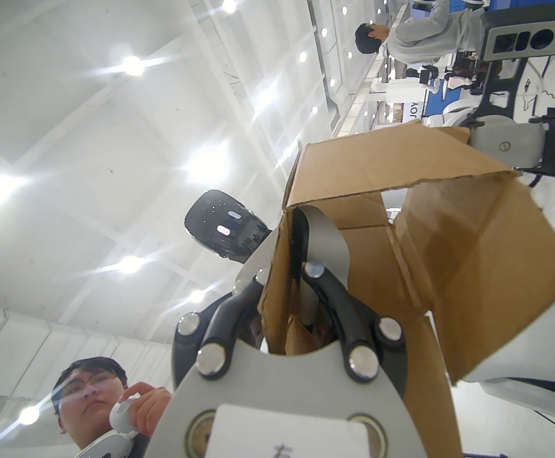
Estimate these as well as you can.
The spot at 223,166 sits 3.86m from the camera.
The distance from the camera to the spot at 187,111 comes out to 3.22m.
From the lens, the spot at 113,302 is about 3.12m away.
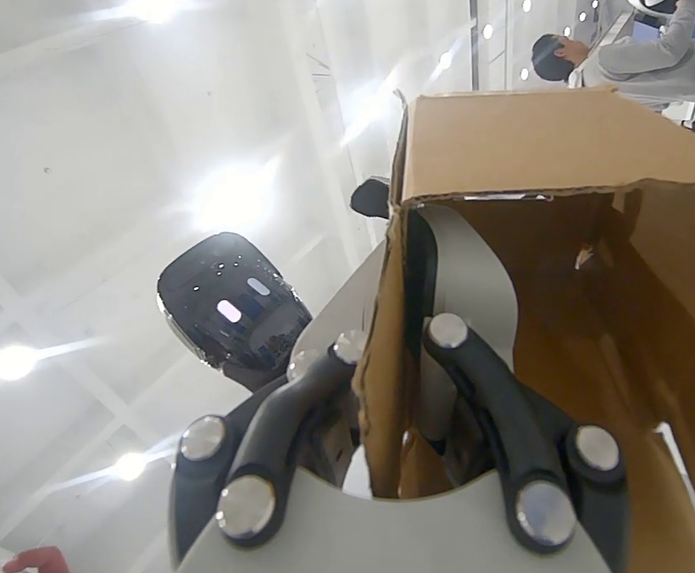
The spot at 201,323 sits 0.56m from the camera.
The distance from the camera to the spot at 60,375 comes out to 3.37m.
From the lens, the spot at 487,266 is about 0.11m away.
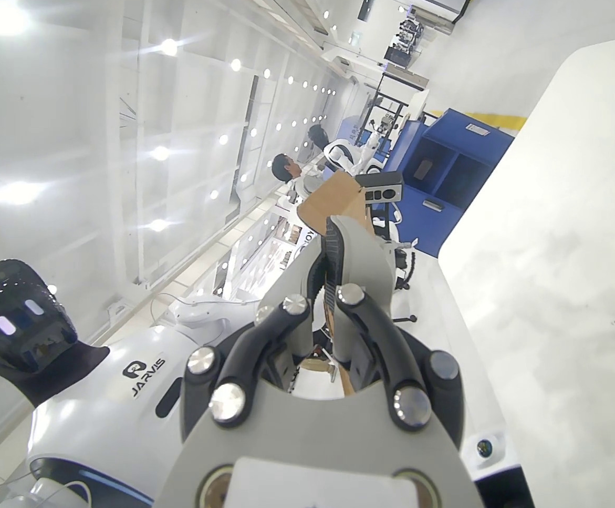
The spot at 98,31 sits 2.57m from the camera.
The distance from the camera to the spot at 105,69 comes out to 2.81m.
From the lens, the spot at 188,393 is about 0.07m away.
